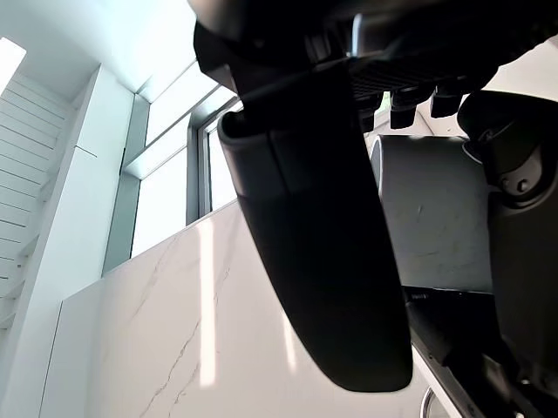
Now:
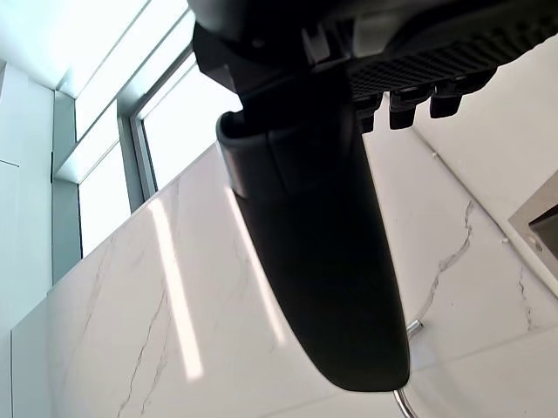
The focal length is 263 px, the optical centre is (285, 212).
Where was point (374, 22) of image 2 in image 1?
on the gripper
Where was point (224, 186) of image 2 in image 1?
hidden
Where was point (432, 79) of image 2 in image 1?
on the gripper
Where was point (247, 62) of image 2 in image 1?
on the gripper
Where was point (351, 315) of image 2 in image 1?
on the gripper
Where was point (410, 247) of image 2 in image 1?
hidden
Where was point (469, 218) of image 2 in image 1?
hidden
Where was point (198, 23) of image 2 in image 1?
on the gripper
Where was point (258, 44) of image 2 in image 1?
on the gripper
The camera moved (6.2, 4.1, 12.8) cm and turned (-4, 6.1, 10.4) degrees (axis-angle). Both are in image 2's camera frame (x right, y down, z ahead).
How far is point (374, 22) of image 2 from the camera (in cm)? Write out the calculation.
Match in image 1: it moves with the camera, so can't triangulate
Depth by eye ≈ 4.5 cm
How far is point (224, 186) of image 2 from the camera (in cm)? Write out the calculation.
Match in image 1: hidden, so can't triangulate
Depth by eye ≈ 70.5 cm
